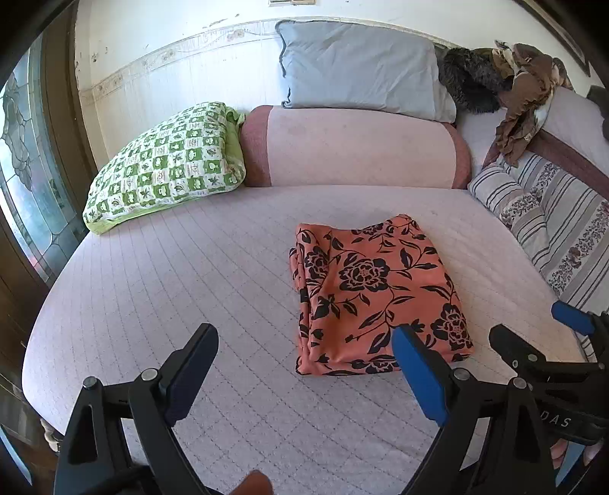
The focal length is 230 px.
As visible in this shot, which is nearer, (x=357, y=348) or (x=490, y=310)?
(x=357, y=348)

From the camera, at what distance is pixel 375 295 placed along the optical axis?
290 millimetres

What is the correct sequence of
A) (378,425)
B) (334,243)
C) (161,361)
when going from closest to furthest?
(378,425) < (161,361) < (334,243)

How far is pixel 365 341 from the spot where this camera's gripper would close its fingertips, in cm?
13.6

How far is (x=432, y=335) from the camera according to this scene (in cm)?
23.2

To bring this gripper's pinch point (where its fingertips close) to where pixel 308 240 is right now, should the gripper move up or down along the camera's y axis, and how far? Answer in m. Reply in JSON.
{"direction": "up", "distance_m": 0.066}

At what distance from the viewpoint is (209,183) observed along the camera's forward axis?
1.838ft

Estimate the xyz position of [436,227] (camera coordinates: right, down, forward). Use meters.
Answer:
(0.315, -0.078, 0.484)

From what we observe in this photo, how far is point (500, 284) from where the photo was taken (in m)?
0.342

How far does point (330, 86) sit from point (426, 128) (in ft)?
1.153

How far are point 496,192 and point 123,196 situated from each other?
3.549ft

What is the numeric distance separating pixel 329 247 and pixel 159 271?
0.337 metres

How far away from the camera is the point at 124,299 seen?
0.358 metres

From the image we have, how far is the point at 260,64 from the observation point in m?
0.670

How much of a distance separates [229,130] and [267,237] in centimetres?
42.6

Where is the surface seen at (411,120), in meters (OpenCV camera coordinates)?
(0.369, -0.474, 0.624)

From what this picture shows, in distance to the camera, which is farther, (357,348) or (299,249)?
(299,249)

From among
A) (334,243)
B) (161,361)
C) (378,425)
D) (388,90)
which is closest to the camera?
(378,425)

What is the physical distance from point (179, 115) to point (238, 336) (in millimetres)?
733

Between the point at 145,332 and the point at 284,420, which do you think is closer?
the point at 284,420

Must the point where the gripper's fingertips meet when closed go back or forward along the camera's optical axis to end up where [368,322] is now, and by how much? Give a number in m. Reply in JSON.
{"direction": "forward", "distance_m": 0.126}

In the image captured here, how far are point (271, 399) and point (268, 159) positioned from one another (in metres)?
0.630

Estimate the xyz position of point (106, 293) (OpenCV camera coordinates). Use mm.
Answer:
(-425, 69, 371)

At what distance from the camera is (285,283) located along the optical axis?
1.251 feet

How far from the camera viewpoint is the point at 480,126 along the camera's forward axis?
57.9 centimetres

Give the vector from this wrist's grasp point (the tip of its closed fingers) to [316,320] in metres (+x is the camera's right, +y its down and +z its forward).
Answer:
(0.015, 0.031, 0.122)

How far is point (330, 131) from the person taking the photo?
0.633 m
